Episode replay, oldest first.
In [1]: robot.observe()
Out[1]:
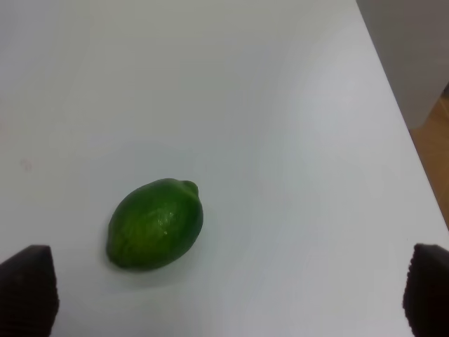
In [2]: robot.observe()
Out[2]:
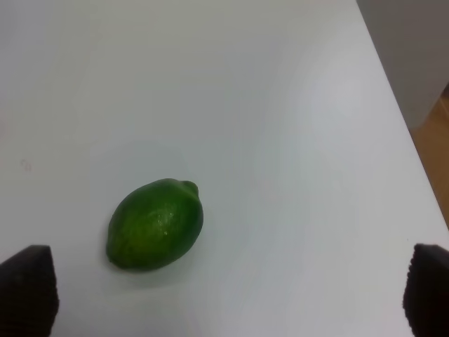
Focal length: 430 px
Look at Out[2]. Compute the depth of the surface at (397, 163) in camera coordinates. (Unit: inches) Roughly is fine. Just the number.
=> 17
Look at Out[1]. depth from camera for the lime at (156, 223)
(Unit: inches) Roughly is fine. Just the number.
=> 13
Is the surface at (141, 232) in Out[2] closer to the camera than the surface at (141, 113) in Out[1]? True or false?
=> True
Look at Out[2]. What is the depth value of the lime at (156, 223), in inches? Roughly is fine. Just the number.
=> 13
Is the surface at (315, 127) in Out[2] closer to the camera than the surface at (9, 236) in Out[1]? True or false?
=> False
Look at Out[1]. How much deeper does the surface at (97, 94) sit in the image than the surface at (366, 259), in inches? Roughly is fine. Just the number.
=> 4
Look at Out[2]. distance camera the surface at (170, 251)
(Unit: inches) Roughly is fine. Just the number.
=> 13
